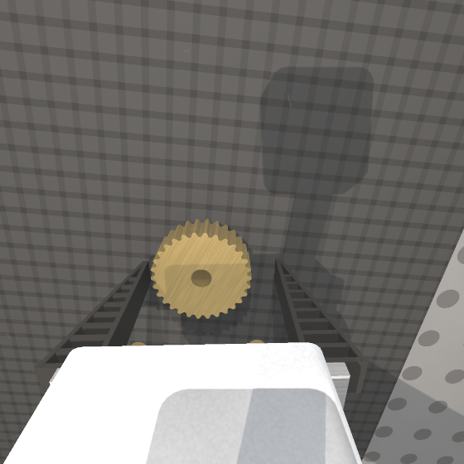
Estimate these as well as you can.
My fingers reach pixel column 380, row 331 once I move 4in right, 2in down and 0in forward.
The distance between the camera and the gear seen at column 205, row 256 comes out to 6in.
Pointing the TCP at the gear seen at column 205, row 256 means moving it in the image up.
Right now, pixel column 208, row 53 is 4in from the gripper tips.
